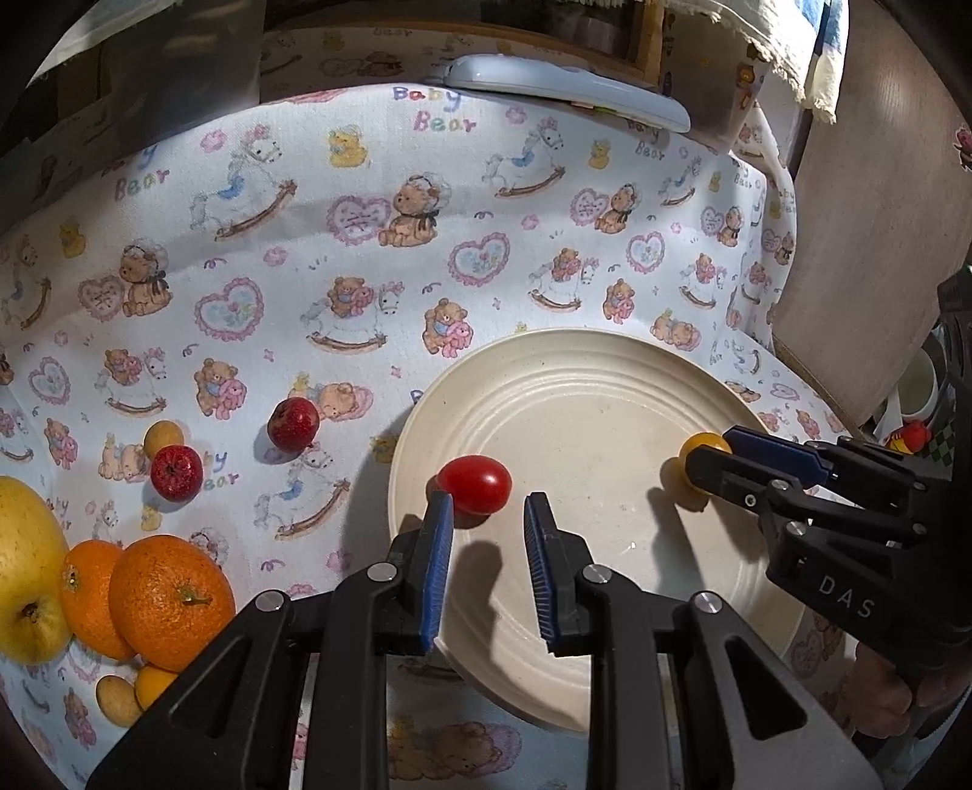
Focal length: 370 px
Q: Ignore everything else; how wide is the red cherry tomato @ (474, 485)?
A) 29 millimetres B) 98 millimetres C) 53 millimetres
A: A
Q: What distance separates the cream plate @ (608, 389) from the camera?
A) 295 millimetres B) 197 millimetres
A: B
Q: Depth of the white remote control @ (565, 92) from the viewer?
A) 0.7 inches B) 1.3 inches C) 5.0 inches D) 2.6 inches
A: C
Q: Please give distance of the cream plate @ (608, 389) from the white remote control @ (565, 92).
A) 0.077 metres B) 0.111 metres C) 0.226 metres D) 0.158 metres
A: D
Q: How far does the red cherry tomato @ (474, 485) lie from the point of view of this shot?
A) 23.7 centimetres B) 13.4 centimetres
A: B
